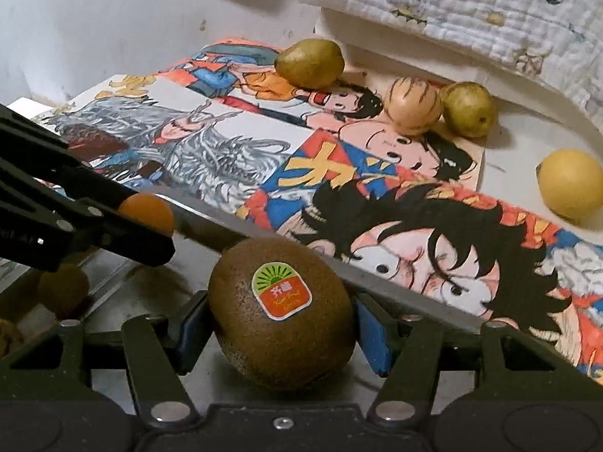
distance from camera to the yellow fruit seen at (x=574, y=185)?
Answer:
22.6 cm
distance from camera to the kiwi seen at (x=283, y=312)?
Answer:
11.4 cm
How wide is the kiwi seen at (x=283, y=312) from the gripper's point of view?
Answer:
4.6 cm
